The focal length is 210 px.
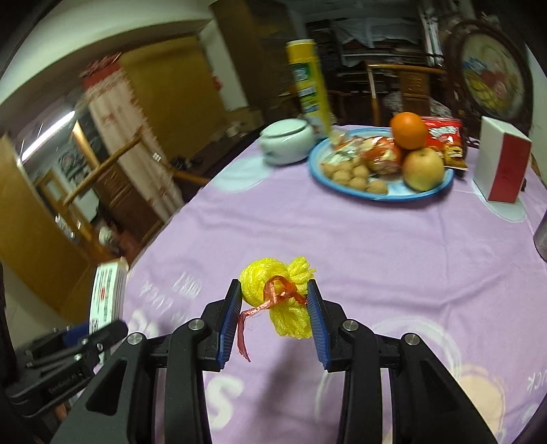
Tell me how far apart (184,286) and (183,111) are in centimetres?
205.8

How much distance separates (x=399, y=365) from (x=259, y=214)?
336 mm

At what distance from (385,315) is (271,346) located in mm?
128

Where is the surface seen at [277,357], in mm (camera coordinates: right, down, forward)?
(3, 133, 197)

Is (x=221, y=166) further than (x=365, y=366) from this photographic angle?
Yes

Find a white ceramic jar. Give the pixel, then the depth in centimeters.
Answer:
(287,142), 43.9 centimeters

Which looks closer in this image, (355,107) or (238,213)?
(238,213)

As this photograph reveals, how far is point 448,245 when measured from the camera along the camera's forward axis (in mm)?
218

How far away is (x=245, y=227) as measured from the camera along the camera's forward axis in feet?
1.18

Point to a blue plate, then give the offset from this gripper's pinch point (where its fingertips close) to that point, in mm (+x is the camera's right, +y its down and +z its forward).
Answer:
(383, 196), offset (165, -91, 160)

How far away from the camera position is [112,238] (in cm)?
277.6

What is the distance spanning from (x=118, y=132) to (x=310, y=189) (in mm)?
1652

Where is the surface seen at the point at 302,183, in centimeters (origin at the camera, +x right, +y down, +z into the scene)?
(5.6, -9.6, 40.8)

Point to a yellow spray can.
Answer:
(309, 89)

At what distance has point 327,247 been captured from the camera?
0.929 feet

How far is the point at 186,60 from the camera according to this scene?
150.5 cm

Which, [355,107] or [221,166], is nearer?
[221,166]

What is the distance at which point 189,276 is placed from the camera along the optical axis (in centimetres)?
31.4

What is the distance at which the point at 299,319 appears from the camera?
12.0cm

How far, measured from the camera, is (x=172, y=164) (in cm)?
167.7
